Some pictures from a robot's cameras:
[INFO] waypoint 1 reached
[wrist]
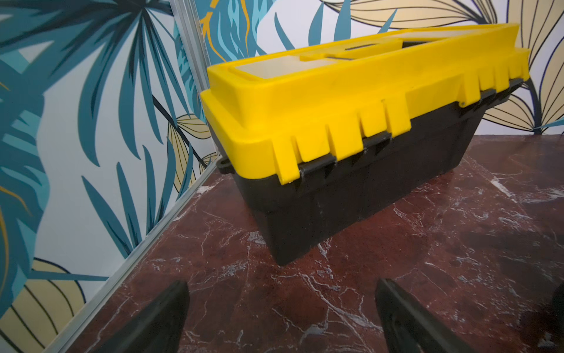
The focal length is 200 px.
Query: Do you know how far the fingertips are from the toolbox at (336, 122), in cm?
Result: 10.1 cm.
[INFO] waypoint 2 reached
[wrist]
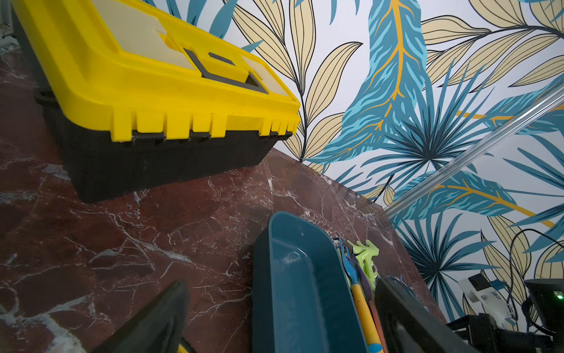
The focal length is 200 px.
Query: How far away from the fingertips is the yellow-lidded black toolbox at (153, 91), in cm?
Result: 18.6 cm in a straight line.
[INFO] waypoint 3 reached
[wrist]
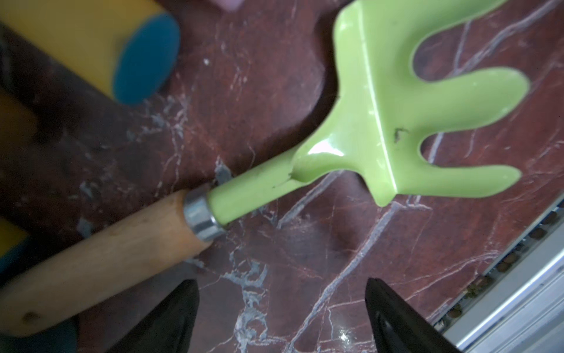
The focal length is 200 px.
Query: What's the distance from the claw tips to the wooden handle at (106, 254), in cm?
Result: 7.2 cm away.
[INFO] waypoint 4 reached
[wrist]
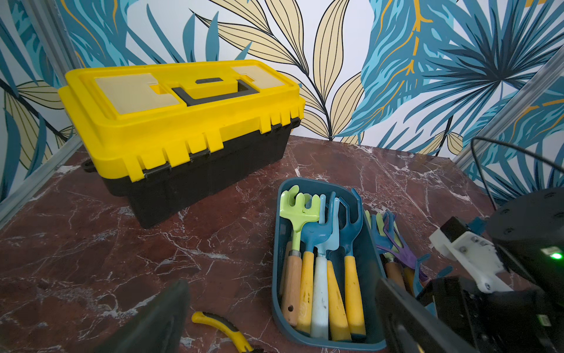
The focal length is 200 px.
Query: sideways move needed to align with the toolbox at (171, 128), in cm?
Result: Something like 13.5 cm to the left.
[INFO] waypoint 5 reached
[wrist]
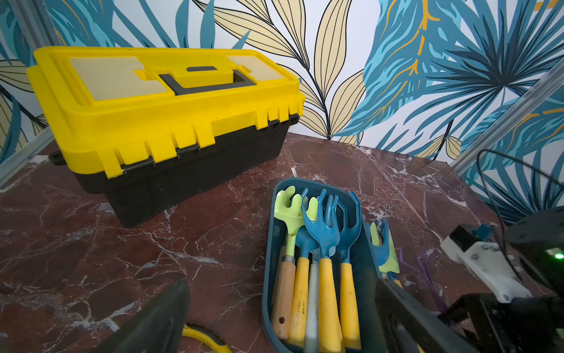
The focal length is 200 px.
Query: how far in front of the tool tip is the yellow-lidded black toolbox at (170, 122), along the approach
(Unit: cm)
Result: 16.7 cm ahead.
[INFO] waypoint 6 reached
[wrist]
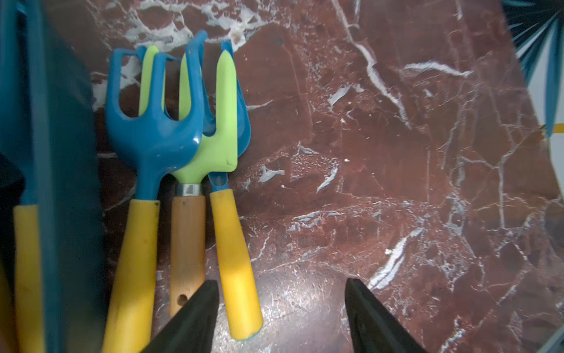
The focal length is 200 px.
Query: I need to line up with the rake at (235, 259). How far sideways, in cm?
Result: 3.4 cm to the left, approximately.
